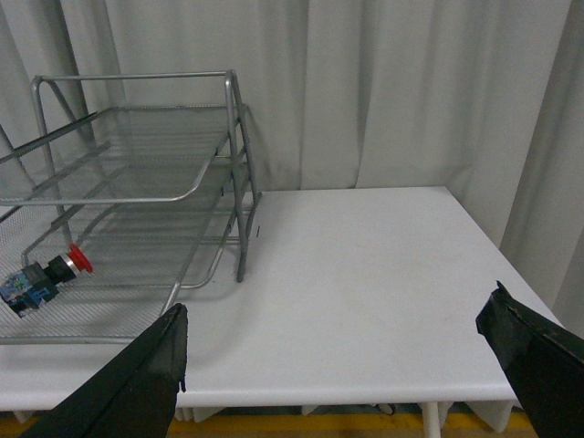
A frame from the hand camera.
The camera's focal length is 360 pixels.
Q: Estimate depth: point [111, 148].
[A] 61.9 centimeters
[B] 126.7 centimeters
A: [A]
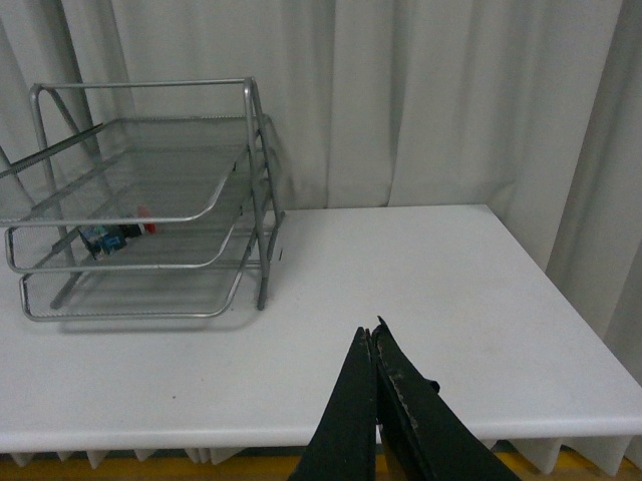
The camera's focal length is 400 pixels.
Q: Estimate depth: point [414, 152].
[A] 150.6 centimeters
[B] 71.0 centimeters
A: [B]
